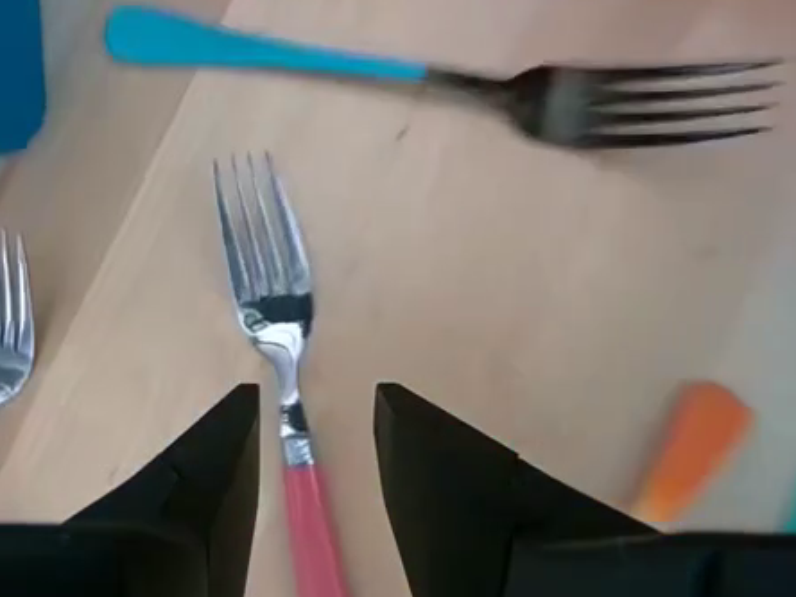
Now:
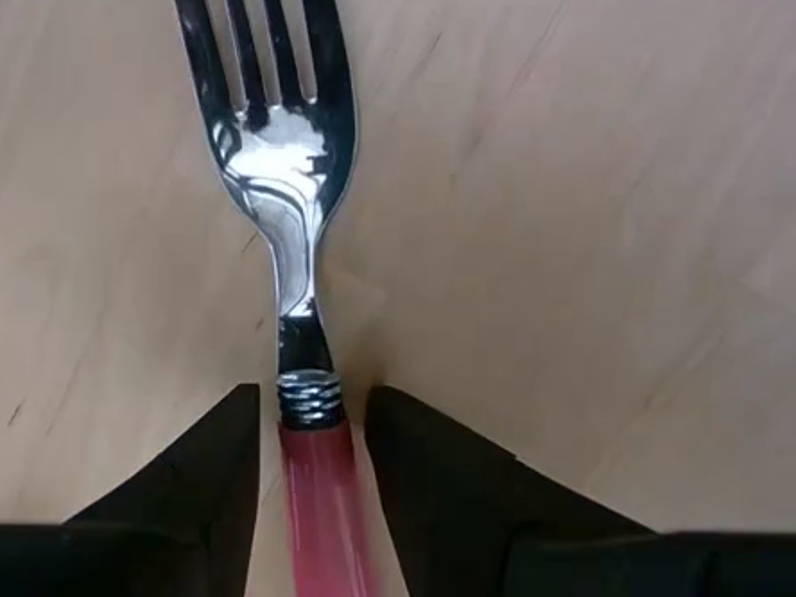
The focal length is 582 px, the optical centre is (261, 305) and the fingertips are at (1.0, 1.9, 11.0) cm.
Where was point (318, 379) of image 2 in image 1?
[305, 437]
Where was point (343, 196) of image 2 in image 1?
[310, 333]
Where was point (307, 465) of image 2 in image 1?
[300, 490]
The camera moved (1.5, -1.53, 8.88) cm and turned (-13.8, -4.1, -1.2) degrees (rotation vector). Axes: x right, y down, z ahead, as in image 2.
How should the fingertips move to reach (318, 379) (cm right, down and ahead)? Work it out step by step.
Match in image 1: (305, 437)
Lens distortion: small
With the camera's turn undone = (305, 437) rotated by (13.8, 4.1, 1.2) degrees = (344, 296)
Parallax in y = 296 - 379 = -83 px
Pixels from centre = 296 - 305 = -9 px
Depth = (focal length * move down - pixels from centre * move ahead) / parallax = (582 * (-1.53) - (-9) * 8.88) / (-83) = (-890.46 - (-79.92)) / (-83) = -810.54 / (-83) = 9.8 cm
Right of the camera = (x - centre x) * depth / focal length = (318 - 261) * 9.8 / 582 = 1.0 cm
Down from the camera = (y - centre y) * depth / focal length = (379 - 305) * 9.8 / 582 = 1.2 cm
From the fingertips = (right, down, depth) - fingertips = (1.0, 1.2, 9.8) - (1.0, 1.9, 11.0) = (0.0, -0.7, -1.2) cm
Between the fingers? maybe
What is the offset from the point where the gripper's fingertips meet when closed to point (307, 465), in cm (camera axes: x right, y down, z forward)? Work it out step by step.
Match in image 1: (300, 490)
Lens distortion: small
With the camera's turn undone = (300, 490) rotated by (13.8, 4.1, 1.2) degrees = (337, 346)
Parallax in y = 346 - 465 = -119 px
Pixels from centre = 346 - 305 = 41 px
Depth = (focal length * move down - pixels from centre * move ahead) / parallax = (582 * (-1.53) - 41 * 8.88) / (-119) = (-890.46 - 364.08) / (-119) = -1254.54 / (-119) = 10.5 cm
Right of the camera = (x - centre x) * depth / focal length = (307 - 261) * 10.5 / 582 = 0.8 cm
Down from the camera = (y - centre y) * depth / focal length = (465 - 305) * 10.5 / 582 = 2.9 cm
From the fingertips = (right, down, depth) - fingertips = (0.8, 2.9, 10.5) - (1.0, 1.9, 11.0) = (-0.2, 1.0, -0.5) cm
Between the fingers? yes
